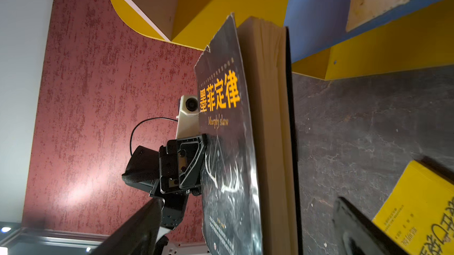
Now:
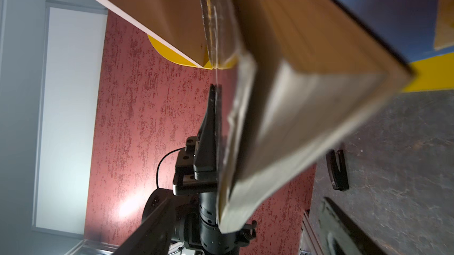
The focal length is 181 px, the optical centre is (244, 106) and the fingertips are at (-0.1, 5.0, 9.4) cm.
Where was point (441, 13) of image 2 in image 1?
[351, 5]
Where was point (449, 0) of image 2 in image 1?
out of view
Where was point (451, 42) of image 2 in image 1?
[354, 25]
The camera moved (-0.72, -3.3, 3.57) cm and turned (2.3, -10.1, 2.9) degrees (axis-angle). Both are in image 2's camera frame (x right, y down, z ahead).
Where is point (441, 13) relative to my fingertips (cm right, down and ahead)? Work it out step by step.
Same point in image 1: (351, 5)
Lens distortion: small
With the camera's turn undone = (351, 5) rotated by (-2.3, 10.1, -2.9) degrees = (390, -5)
Shift in x = 390 - 441 = -51 px
Pixels from centre = 390 - 244 = 146 px
Depth = (focal length * move right - pixels from centre * move ahead) / shift = (181 * (-0.72) - 146 * 3.57) / (-51) = (-130.32 - 521.22) / (-51) = -651.54 / (-51) = 12.8 cm
Right of the camera ≈ 14.1 cm
Down from the camera ≈ -6.2 cm
Offset = (right, down, depth) - fingertips = (14.1, -6.2, 12.8) - (-0.1, 5.0, 9.4) = (14.2, -11.2, 3.4) cm
Would the fingertips close on that exact spot? no
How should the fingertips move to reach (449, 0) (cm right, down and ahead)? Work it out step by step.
Same point in image 1: out of view, so can't triangulate
Depth by eye ≈ 12.7 cm
Right of the camera ≈ 14.6 cm
Down from the camera ≈ -7.0 cm
Offset = (right, down, depth) - fingertips = (14.6, -7.0, 12.7) - (-0.1, 5.0, 9.4) = (14.7, -12.0, 3.3) cm
Would the fingertips close on that exact spot? no
